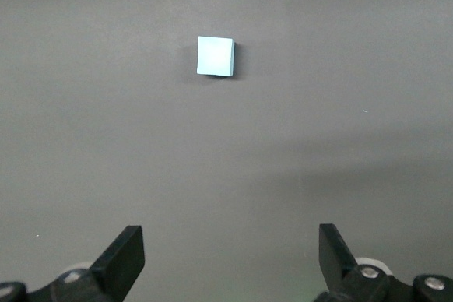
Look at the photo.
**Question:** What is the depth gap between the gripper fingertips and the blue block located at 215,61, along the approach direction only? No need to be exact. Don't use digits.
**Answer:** thirty-six centimetres

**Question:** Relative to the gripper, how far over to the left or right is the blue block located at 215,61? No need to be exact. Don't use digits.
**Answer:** five centimetres to the left

